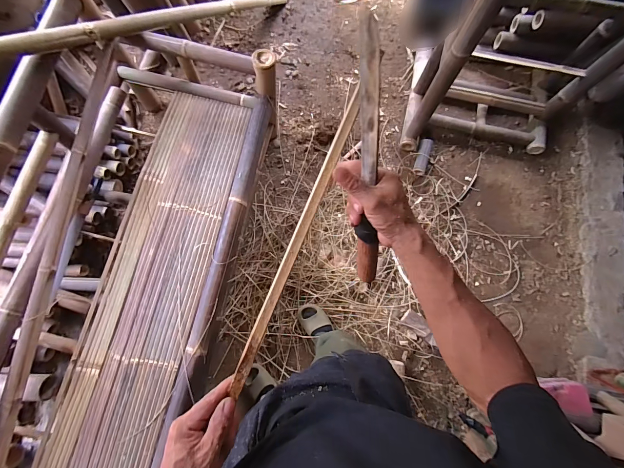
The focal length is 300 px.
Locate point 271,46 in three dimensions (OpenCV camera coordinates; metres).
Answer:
(-0.216, -0.995, 1.610)

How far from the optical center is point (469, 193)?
4.895 feet

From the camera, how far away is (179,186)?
43.73 inches

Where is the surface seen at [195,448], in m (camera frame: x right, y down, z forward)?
(-0.127, 0.233, 0.331)

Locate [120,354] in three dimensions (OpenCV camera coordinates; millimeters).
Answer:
(-617, 389, 979)

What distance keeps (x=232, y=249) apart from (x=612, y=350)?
5.411ft

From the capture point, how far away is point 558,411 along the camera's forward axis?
306 millimetres

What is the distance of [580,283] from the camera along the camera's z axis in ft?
4.57

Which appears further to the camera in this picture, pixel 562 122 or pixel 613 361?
pixel 562 122

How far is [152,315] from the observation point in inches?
39.88

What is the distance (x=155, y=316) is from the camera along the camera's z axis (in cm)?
101.3

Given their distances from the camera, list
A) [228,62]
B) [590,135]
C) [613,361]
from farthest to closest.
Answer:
[590,135], [613,361], [228,62]

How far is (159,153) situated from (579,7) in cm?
150.4

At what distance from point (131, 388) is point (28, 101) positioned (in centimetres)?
93.0

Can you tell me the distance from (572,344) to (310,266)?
3.964ft

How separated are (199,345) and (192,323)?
0.07 meters

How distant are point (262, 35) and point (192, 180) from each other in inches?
39.66

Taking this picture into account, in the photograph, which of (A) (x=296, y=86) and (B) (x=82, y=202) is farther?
(A) (x=296, y=86)

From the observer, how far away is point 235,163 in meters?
1.15

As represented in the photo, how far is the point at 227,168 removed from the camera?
114.6cm

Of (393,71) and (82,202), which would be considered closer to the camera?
(82,202)

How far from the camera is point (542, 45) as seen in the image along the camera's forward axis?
1351mm

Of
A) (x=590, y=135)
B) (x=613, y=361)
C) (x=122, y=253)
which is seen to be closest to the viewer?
(x=122, y=253)
